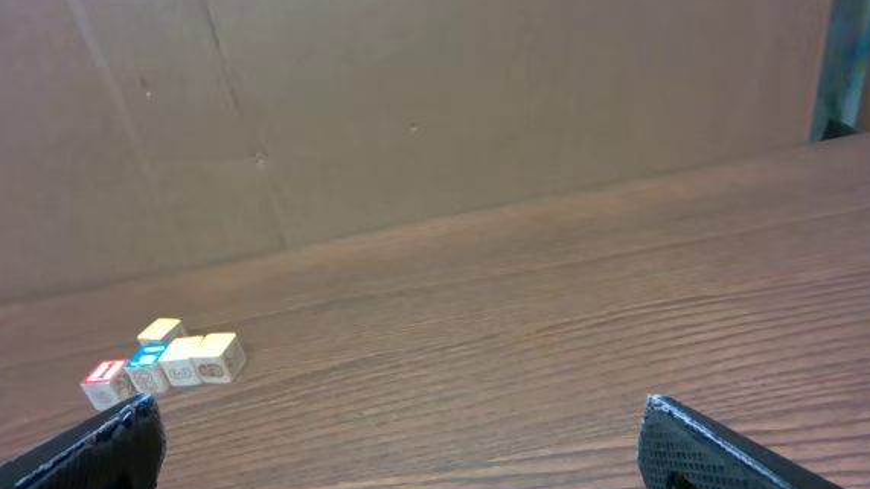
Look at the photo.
The white block at pixel (x=177, y=357), relative to the gripper: left side or right side?
A: left
B: right
A
The whitish block at pixel (x=105, y=386), relative to the gripper: left side or right side?
A: right
B: left
B
Is the whitish block at pixel (x=105, y=386) beyond where the jaws end up after a 0.5 metres advance along their pointing direction?
A: Yes
B: No
B
In gripper-forward terms, how far away is the white block at pixel (x=177, y=357) from the tips?
A: 0.130 metres
B: 0.265 metres
B
